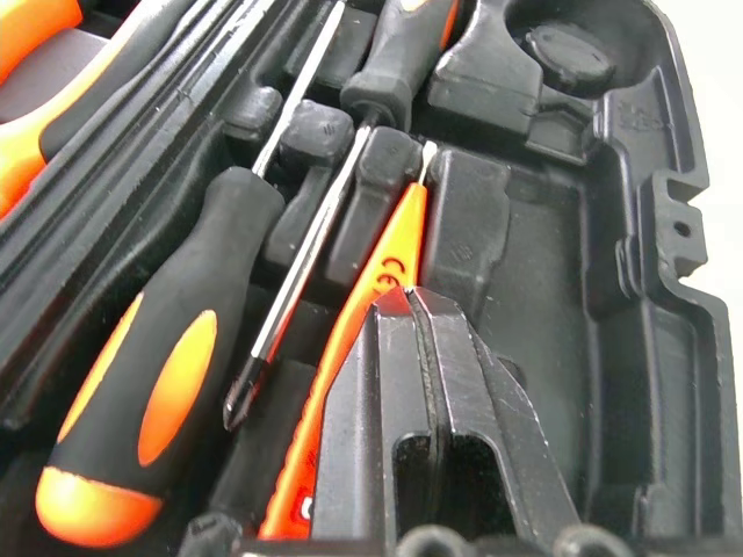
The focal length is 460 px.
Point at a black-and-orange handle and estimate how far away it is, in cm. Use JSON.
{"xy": [148, 395], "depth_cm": 8.4}
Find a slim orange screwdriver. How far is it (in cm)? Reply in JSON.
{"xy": [390, 267], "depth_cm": 11.1}
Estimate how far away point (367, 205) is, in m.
0.120
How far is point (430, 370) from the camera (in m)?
0.066
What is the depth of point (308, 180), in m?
0.122
